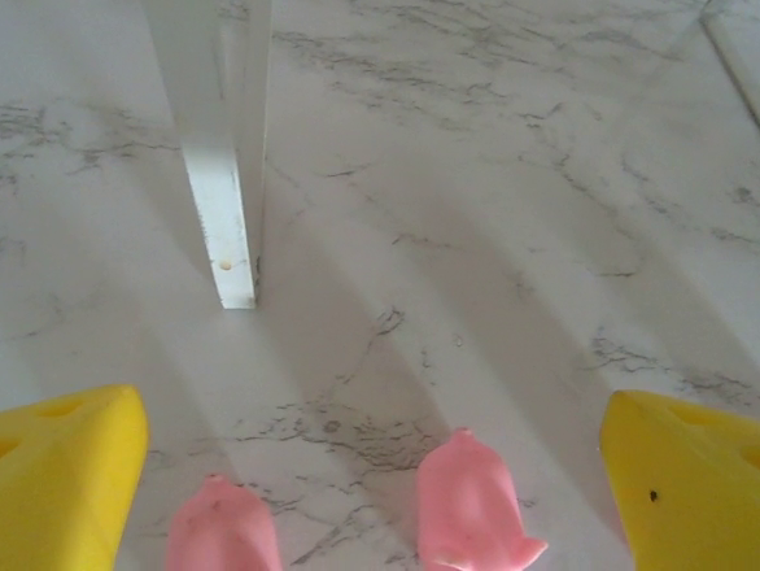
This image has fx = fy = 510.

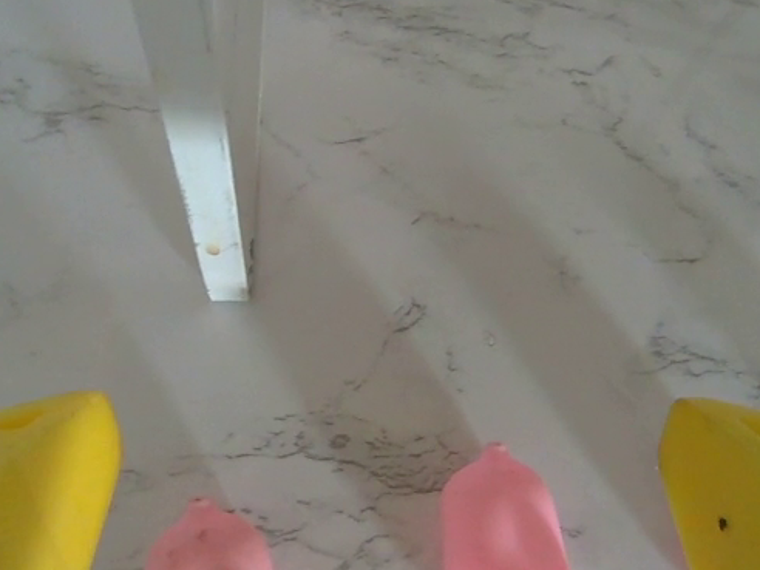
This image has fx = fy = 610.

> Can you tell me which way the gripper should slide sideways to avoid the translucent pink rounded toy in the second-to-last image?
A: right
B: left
A
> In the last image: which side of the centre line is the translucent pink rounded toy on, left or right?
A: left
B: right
A
